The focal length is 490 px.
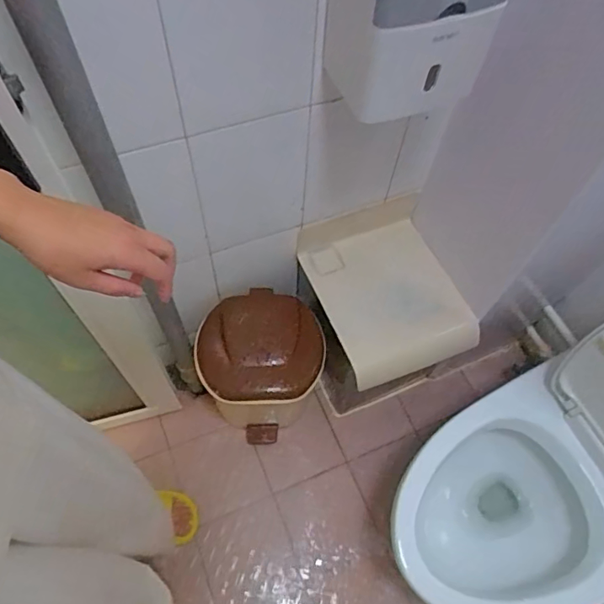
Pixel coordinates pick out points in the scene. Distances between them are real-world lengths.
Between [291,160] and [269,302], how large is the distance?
31.9 centimetres

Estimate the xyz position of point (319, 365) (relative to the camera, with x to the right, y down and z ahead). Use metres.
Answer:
(0.037, 0.133, 1.025)

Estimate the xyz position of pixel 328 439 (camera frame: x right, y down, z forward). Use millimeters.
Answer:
(65, 343, 1220)

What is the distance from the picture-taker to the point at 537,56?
0.68 m

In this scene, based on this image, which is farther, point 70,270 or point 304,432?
point 304,432

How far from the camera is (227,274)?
100.2 centimetres

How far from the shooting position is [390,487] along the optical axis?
1.17 m

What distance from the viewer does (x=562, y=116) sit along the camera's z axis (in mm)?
748

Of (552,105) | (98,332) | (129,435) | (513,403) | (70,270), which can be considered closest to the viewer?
(70,270)

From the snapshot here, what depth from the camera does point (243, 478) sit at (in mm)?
1175

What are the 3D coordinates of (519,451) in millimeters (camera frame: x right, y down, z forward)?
(468, 321, 1053)

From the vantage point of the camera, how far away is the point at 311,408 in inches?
48.92

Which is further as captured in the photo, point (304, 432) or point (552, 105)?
point (304, 432)

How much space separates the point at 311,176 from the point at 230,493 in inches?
29.71

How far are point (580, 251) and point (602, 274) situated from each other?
0.318 ft

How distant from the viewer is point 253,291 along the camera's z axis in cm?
106.4

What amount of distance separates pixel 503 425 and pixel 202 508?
2.286ft

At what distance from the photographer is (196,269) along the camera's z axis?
3.101ft

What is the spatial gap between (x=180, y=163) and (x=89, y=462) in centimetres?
44.9

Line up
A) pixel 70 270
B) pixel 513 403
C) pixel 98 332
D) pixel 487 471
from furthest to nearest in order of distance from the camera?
pixel 487 471 > pixel 513 403 > pixel 98 332 > pixel 70 270

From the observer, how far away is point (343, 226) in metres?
1.04

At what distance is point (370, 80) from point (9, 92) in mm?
442

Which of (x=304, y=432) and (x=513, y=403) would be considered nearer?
(x=513, y=403)
